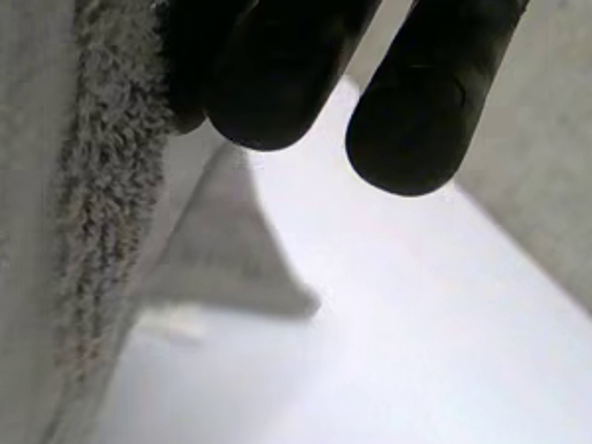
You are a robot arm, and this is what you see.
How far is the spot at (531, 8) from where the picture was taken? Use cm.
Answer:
56.4 cm
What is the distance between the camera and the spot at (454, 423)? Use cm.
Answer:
38.9 cm
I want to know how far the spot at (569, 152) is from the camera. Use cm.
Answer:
58.0 cm
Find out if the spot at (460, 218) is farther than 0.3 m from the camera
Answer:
yep
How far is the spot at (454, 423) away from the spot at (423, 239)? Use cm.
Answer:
15.7 cm
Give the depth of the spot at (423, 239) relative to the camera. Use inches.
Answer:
20.5 in
